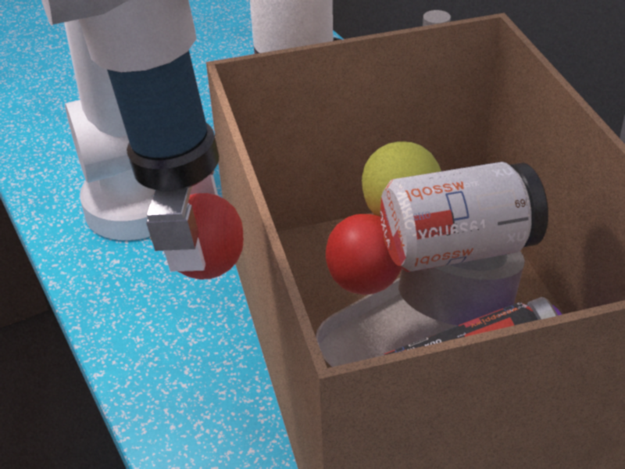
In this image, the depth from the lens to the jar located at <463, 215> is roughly 71.9 cm.
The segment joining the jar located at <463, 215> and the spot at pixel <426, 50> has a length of 25.6 cm.
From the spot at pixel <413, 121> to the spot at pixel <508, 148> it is 10.2 cm.
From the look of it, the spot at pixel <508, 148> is 95.5 cm from the camera.
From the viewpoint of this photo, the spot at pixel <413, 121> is 96.6 cm away.
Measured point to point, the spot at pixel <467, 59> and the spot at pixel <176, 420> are 45.3 cm apart.
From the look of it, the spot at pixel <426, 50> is 91.4 cm from the camera.
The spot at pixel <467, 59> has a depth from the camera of 93.4 cm.
